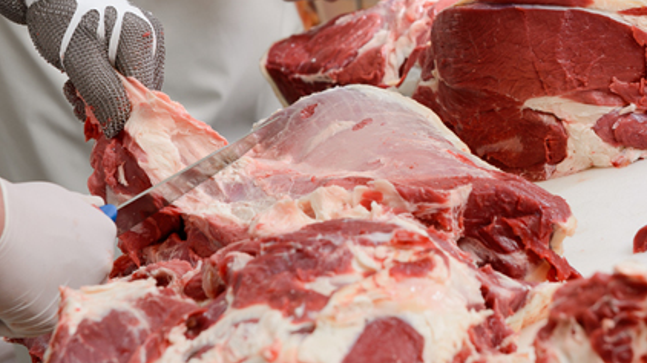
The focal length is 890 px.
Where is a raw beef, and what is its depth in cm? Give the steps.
Position in the image: (334, 183)
Edge pixels: (95, 155), (569, 210)
Size in the image = sqrt((569 - 95)^2 + (210 - 155)^2) = 477 px
True size: about 33.7 cm
Depth = focal length * true size / size in the image = 890 * 33.7 / 477 = 62.9 cm
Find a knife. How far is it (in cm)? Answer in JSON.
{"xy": [149, 201], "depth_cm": 62.0}
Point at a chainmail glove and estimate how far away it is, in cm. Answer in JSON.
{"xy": [97, 48], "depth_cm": 74.4}
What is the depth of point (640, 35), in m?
0.695
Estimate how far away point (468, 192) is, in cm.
57.4
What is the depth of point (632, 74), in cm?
70.9
